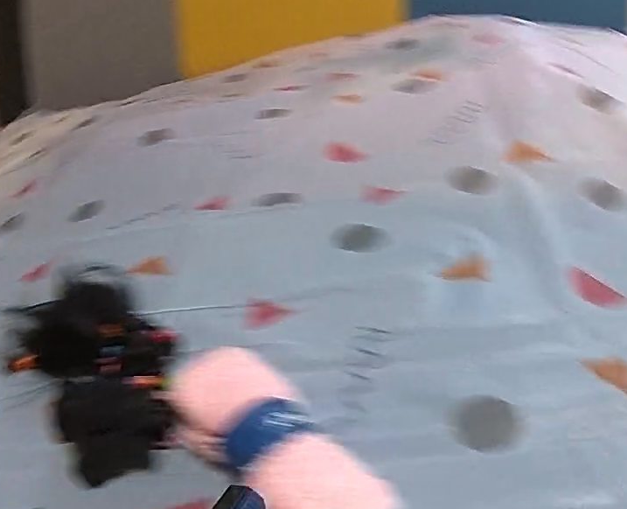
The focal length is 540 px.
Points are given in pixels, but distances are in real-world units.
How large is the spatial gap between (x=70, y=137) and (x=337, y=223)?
46.2 centimetres

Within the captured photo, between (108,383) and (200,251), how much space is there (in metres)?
0.166

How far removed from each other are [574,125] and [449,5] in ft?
1.530

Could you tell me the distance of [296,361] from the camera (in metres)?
0.284

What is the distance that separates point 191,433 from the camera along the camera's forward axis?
0.240 meters

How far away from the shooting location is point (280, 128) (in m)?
0.551

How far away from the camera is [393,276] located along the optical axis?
1.066ft

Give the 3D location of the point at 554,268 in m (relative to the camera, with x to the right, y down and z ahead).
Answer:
(0.144, 0.006, 0.302)

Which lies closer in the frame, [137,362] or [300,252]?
[137,362]

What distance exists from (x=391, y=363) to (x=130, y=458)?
0.140m

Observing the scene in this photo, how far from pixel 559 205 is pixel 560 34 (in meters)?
0.341

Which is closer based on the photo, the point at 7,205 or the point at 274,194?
the point at 274,194

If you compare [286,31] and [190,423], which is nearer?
[190,423]

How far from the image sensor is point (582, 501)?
7.34 inches

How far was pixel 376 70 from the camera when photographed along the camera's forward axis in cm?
61.0

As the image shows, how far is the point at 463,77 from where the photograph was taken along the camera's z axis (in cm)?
49.5

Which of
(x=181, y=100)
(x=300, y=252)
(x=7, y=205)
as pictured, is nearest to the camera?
(x=300, y=252)

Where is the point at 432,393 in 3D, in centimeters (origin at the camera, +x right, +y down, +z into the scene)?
(5.7, 6.7, 24.9)

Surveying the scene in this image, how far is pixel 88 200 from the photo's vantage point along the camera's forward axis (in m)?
0.514

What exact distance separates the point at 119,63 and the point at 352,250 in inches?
30.16

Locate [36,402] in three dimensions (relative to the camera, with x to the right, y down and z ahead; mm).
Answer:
(-177, 80, 294)

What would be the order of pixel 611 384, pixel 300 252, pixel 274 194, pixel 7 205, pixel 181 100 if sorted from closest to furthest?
pixel 611 384 < pixel 300 252 < pixel 274 194 < pixel 7 205 < pixel 181 100

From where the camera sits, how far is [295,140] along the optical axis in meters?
0.514
